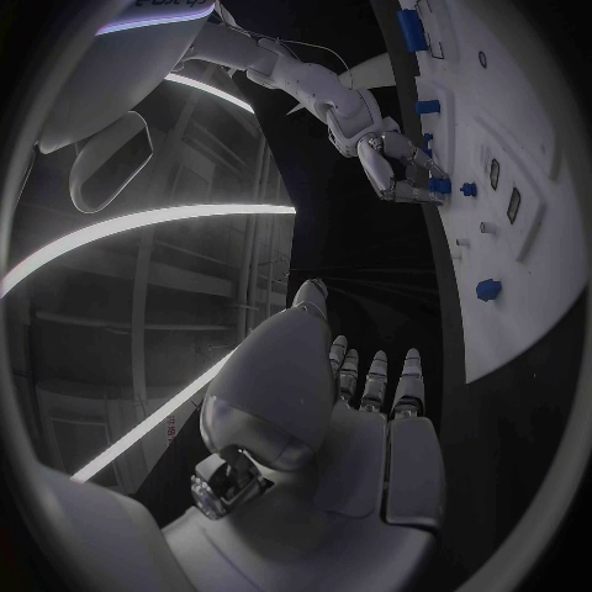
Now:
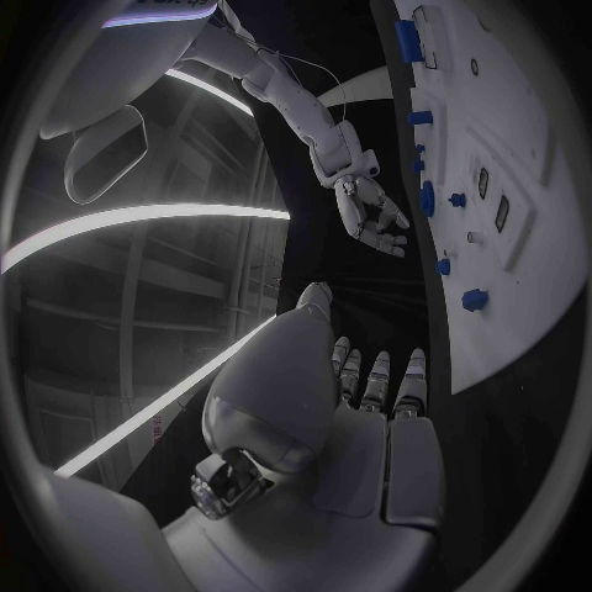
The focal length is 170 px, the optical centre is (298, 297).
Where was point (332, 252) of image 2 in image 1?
[340, 244]
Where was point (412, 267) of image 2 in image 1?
[421, 255]
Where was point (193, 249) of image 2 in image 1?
[200, 250]
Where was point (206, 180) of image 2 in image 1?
[210, 180]
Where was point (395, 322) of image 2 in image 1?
[405, 312]
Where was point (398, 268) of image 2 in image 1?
[407, 257]
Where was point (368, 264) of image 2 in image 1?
[376, 255]
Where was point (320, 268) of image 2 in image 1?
[328, 261]
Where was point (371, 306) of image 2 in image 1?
[381, 297]
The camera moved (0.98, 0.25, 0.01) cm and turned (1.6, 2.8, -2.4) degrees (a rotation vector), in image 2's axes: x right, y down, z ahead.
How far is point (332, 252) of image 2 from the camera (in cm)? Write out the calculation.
Match in image 1: (340, 244)
Lens distortion: too large to triangulate
Depth by eye ≈ 126.9 cm
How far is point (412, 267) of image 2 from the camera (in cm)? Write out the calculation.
Match in image 1: (421, 255)
Lens distortion: too large to triangulate
Depth by eye ≈ 89.5 cm
